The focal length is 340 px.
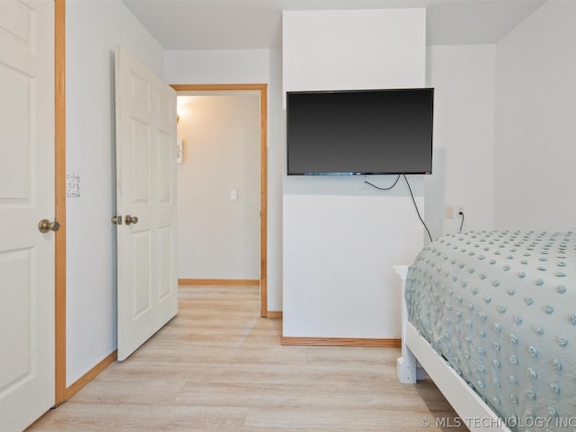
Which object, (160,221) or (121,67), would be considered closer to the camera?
(121,67)

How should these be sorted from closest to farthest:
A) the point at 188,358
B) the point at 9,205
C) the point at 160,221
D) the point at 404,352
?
the point at 9,205 → the point at 404,352 → the point at 188,358 → the point at 160,221

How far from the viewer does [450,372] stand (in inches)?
49.4

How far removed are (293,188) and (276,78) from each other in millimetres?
1200

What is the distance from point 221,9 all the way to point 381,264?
2.11 metres

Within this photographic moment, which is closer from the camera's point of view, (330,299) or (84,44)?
(84,44)

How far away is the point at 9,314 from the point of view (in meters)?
1.44

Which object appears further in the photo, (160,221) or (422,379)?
(160,221)

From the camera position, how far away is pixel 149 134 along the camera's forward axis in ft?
8.19

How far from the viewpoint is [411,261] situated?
2419mm

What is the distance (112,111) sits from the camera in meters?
2.24

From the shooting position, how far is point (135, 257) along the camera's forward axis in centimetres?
233

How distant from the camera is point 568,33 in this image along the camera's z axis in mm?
2110

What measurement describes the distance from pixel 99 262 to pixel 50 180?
636 mm

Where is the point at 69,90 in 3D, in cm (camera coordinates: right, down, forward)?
(-116, -67, 182)

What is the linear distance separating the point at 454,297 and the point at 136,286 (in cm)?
200

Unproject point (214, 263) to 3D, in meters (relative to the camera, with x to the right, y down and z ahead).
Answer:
(-0.90, 0.58, 4.17)

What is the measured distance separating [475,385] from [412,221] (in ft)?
4.67

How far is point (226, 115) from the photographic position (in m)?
4.09

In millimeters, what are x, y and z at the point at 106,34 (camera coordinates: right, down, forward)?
(-1140, -1141, 2151)

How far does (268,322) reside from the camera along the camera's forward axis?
2947mm

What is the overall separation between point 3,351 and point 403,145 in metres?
2.36

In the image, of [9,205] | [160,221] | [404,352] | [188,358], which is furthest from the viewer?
[160,221]
